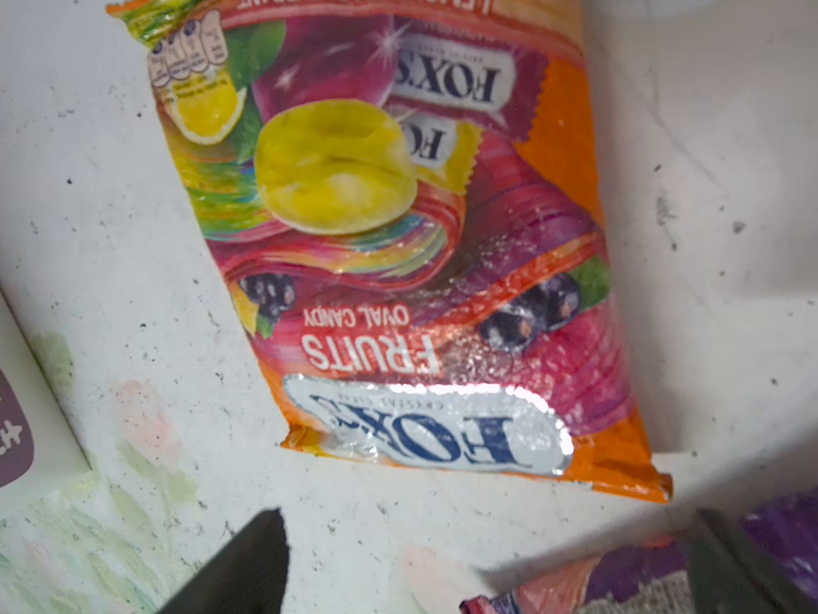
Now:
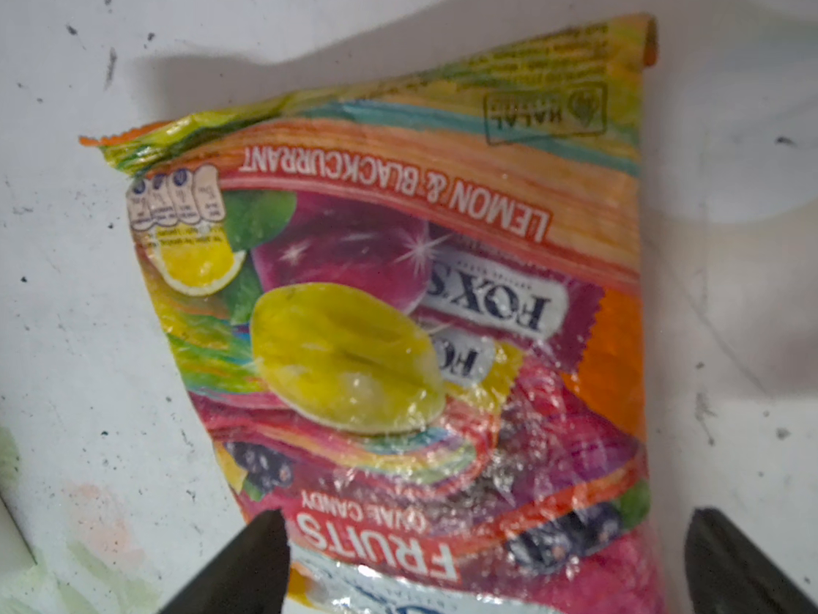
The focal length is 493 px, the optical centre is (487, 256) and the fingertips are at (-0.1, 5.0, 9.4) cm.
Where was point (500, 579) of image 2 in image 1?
[476, 364]
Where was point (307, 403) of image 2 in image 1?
[303, 217]
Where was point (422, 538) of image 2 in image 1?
[407, 332]
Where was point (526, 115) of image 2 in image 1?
out of view
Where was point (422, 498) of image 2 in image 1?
[404, 290]
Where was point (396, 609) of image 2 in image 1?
[392, 423]
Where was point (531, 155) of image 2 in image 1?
out of view
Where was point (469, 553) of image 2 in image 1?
[447, 341]
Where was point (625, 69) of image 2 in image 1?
out of view
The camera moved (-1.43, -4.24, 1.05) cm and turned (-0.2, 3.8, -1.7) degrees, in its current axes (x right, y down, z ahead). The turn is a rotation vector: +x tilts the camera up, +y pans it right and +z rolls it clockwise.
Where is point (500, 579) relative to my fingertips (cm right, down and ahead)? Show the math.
Match in image 1: (476, 364)
Lens distortion: small
Without the rotation = (476, 364) rotated by (0.2, -3.8, 1.7) degrees = (440, 362)
Disparity in y = 362 − 579 = -217 px
Pixels from centre = 362 − 256 = 106 px
Depth = (focal length × move down − pixels from centre × move ahead) ÷ disparity = (493 × (-4.24) − 106 × 1.05) ÷ (-217) = (-2090.32 − 111.3) ÷ (-217) = -2201.62 ÷ (-217) = 10.1 cm
Right of the camera ≈ 0.3 cm
Down from the camera ≈ 6.2 cm
From the fingertips = (right, down, depth) − fingertips = (0.3, 6.2, 10.1) − (-0.1, 5.0, 9.4) = (0.4, 1.2, 0.7) cm
Between the fingers? maybe
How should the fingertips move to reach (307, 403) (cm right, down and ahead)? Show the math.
Match in image 1: (303, 217)
Lens distortion: small
Without the rotation = (303, 217) rotated by (0.2, -3.8, 1.7) degrees = (266, 208)
Disparity in y = 208 − 403 = -195 px
Pixels from centre = 208 − 256 = -48 px
Depth = (focal length × move down − pixels from centre × move ahead) ÷ disparity = (493 × (-4.24) − (-48) × 1.05) ÷ (-195) = (-2090.32 − (-50.4)) ÷ (-195) = -2039.92 ÷ (-195) = 10.5 cm
Right of the camera ≈ -3.8 cm
Down from the camera ≈ 2.9 cm
From the fingertips = (right, down, depth) − fingertips = (-3.8, 2.9, 10.5) − (-0.1, 5.0, 9.4) = (-3.7, -2.1, 1.1) cm
Between the fingers? no
